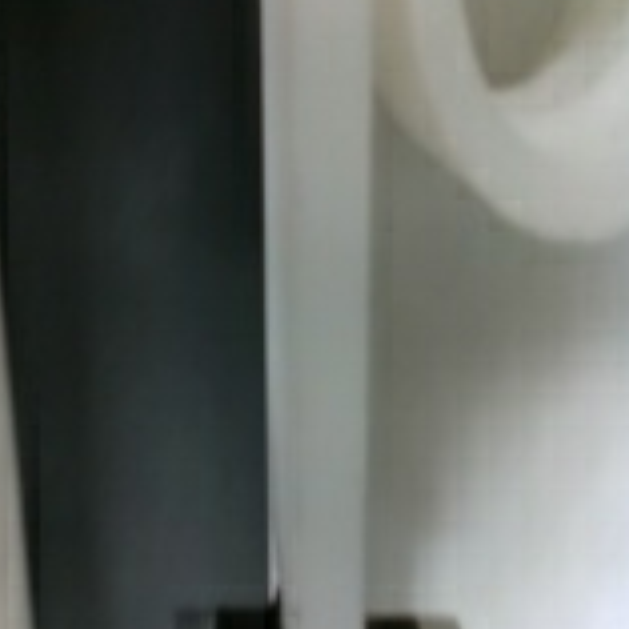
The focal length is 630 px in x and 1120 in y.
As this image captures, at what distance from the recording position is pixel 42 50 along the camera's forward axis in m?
0.110

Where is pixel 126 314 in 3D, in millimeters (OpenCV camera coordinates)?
(-36, 0, 118)

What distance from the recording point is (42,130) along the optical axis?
112mm

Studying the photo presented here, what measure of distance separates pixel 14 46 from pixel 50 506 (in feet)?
0.167

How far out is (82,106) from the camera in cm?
11.1

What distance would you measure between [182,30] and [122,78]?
1.2 centimetres

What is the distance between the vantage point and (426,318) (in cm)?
8.7

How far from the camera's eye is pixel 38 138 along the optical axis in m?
0.112

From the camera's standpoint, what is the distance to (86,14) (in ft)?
0.357

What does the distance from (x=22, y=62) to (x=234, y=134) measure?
39 mm

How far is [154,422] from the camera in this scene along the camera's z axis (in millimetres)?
121

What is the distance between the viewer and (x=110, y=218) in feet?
0.376

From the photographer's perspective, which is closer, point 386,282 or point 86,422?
point 386,282

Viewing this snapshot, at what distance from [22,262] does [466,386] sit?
0.267 ft

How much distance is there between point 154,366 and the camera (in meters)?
0.119

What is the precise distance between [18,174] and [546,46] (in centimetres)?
8.9

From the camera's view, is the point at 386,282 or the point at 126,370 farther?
the point at 126,370

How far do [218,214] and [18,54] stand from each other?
3.9 centimetres

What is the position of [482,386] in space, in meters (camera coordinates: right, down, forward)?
(0.023, 0.006, 0.089)

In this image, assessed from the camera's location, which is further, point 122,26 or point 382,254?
point 122,26

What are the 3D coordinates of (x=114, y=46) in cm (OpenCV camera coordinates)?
(-3.5, -2.7, 11.0)
